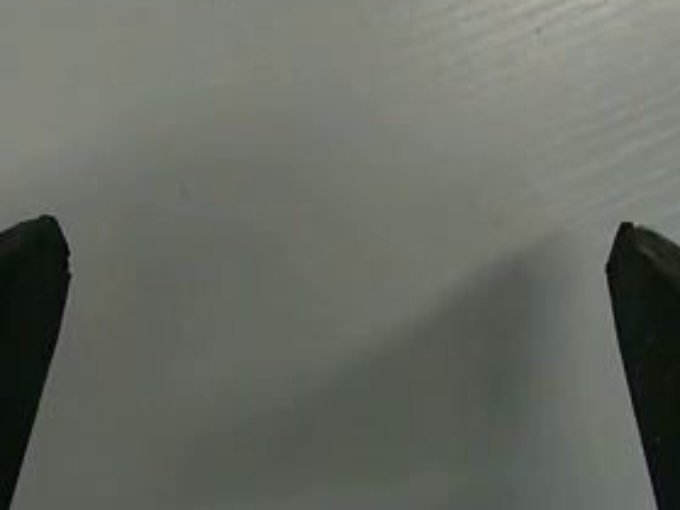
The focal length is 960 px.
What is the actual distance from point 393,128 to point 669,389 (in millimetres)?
71

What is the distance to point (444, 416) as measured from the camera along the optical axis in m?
0.180

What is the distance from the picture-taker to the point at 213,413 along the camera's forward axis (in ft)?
0.595

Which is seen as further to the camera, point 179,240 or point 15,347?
point 179,240

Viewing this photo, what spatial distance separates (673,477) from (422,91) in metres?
0.080

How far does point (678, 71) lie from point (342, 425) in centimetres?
8.9

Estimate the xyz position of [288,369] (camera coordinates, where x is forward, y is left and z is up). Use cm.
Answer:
(18.0, 0.9, -2.0)

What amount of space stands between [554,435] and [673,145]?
0.189 feet

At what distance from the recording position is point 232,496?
0.184 m

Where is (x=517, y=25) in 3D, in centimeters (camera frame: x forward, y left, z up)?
(16.9, -3.2, 4.2)

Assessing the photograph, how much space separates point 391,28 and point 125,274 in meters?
0.066

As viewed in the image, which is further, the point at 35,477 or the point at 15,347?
the point at 35,477

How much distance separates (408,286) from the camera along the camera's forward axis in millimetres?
177

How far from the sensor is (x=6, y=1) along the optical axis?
171mm

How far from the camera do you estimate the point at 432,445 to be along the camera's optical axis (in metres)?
0.181

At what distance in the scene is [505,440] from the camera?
0.181m

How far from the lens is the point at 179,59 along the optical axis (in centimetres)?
17.1

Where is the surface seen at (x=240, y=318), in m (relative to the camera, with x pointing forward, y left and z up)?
(0.178, 0.018, -0.011)

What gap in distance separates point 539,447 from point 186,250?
0.074m

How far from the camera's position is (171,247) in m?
0.177
